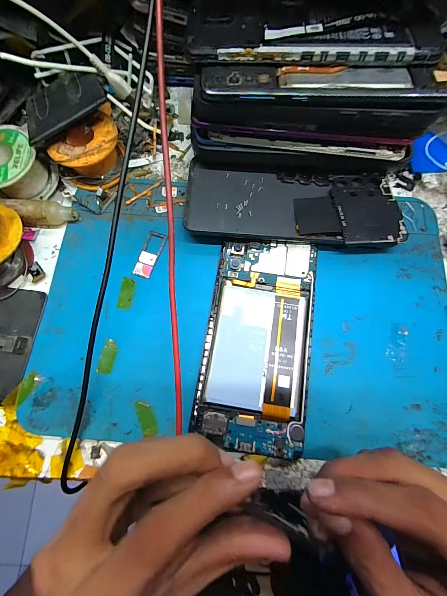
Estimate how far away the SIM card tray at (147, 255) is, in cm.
20.4
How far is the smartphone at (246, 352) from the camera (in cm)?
18.4
